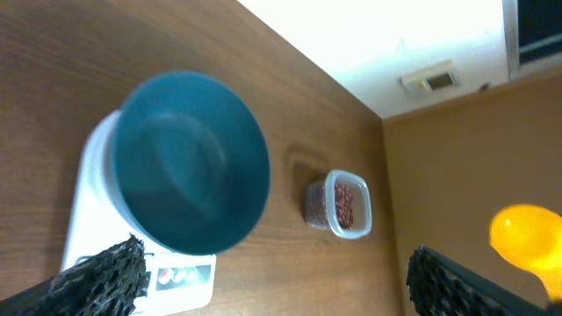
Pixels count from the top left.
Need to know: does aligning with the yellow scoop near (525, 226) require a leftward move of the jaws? No.
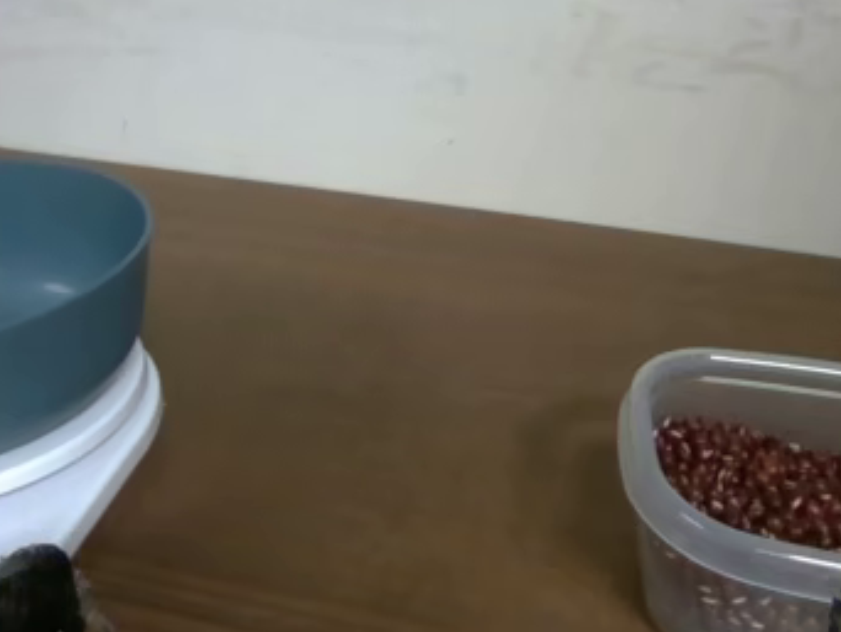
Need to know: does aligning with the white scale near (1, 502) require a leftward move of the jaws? Yes.
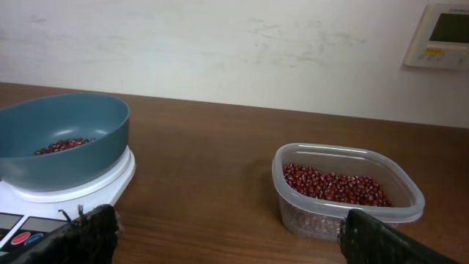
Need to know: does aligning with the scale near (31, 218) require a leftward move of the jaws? Yes.
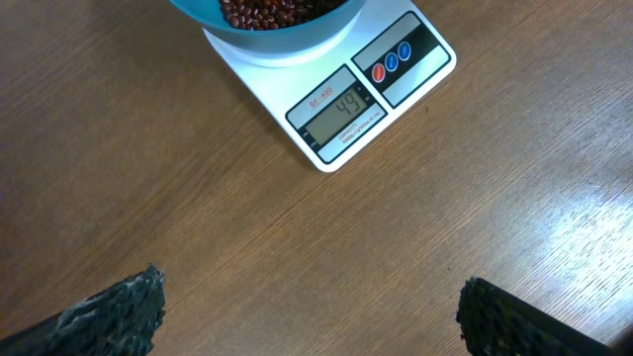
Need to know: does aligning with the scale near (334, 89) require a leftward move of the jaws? No.
